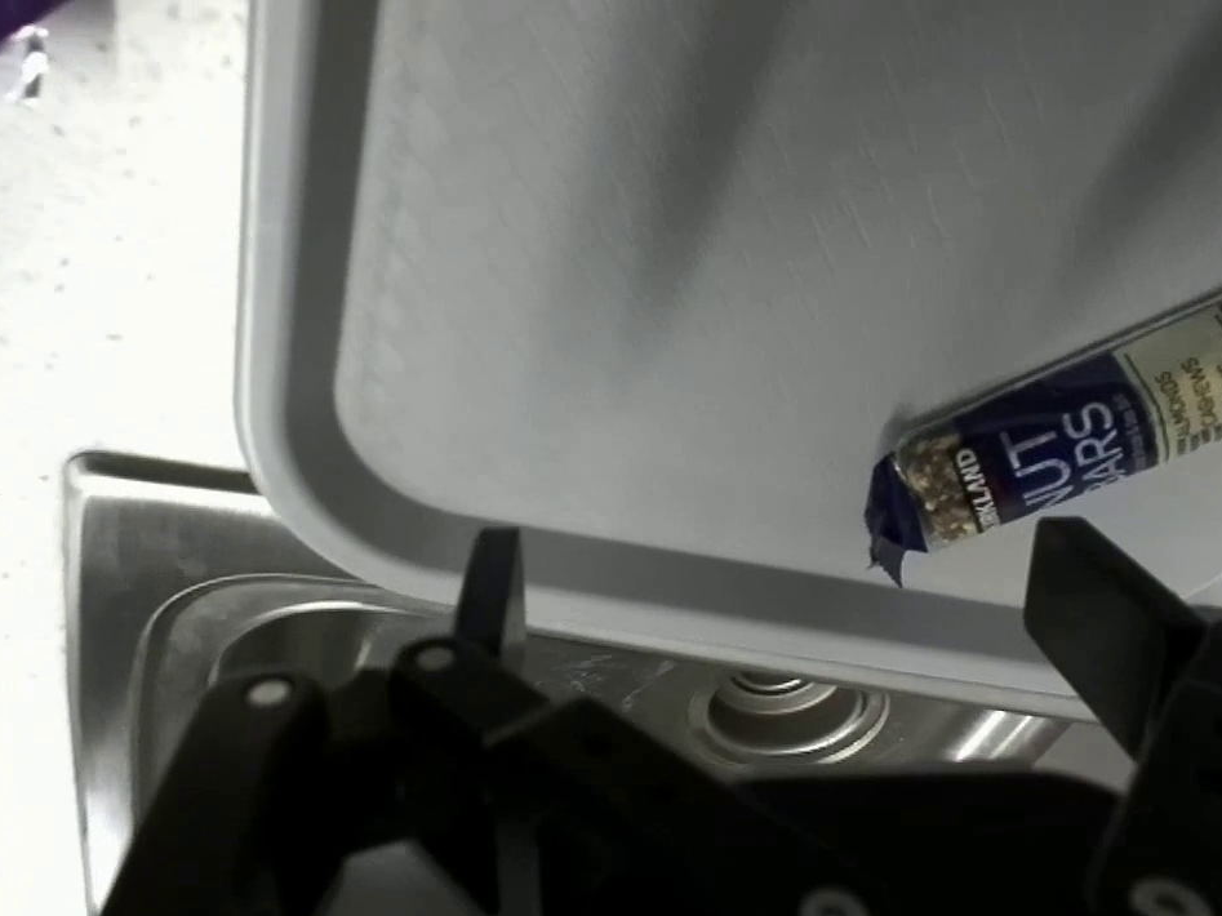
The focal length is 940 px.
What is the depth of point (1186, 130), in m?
0.199
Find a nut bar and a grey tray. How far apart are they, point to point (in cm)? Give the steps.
Nut bar: pixel (1120, 407), depth ≈ 22.3 cm
Grey tray: pixel (604, 284), depth ≈ 21.7 cm
Difference in the image plane ≈ 12.5 cm
Depth difference = 22.3 - 21.7 = 0.6 cm
Total distance = √(difference in the image plane² + depth difference²) = √(12.5² + 0.6²) = 12.5 cm
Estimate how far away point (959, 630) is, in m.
0.283
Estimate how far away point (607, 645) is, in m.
0.282
